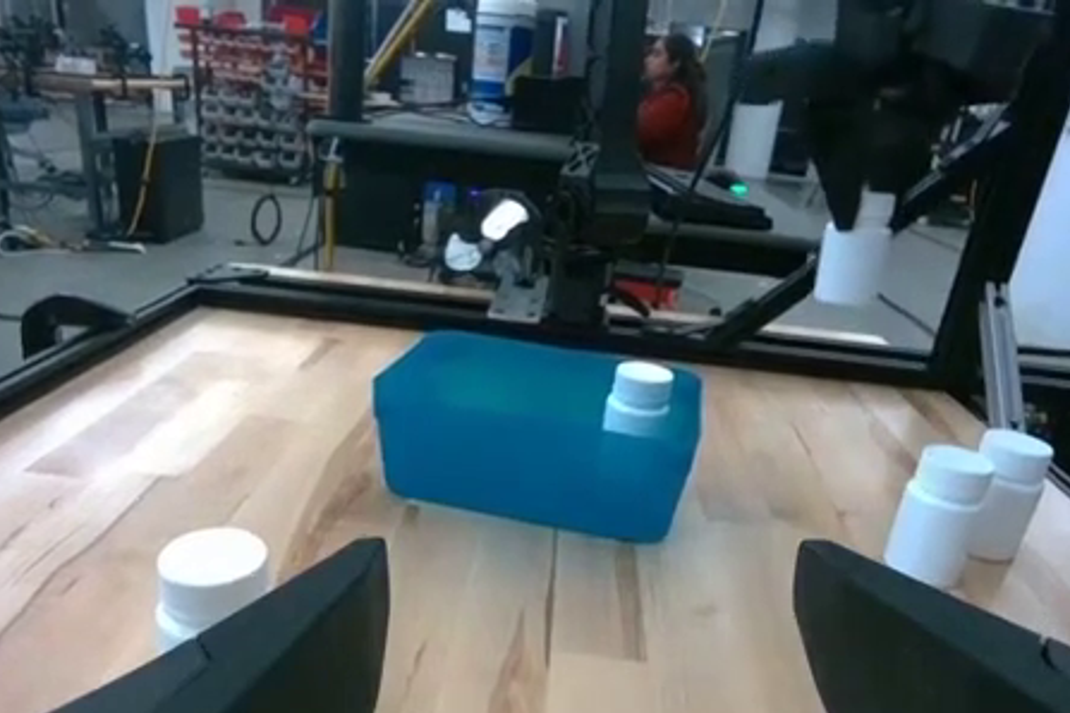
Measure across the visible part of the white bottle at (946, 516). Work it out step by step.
Physical size ≈ 3.7 cm
Edge pixels: (904, 503), (972, 524)
Size in pixels = √((972 − 904)² + (524 − 503)²) = 71 px
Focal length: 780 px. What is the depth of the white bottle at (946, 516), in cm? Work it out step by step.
Depth = focal length × physical size ÷ size in pixels = 780 × 3.7 ÷ 71 = 40.6 cm
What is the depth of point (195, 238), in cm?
359.3
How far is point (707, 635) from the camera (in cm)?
39.6
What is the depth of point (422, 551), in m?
0.44
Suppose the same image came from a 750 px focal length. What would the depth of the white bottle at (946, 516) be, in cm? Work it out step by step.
Depth = focal length × physical size ÷ size in pixels = 750 × 3.7 ÷ 71 = 39.1 cm
